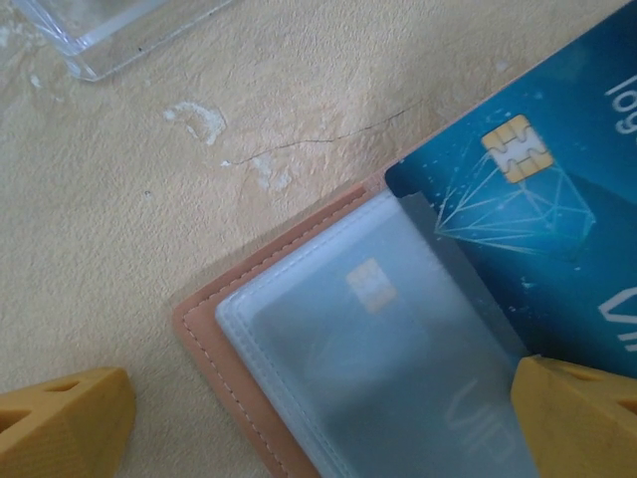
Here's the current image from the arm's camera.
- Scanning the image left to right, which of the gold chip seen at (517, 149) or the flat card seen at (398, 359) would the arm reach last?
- the gold chip
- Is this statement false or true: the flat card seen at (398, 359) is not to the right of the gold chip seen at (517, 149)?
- true
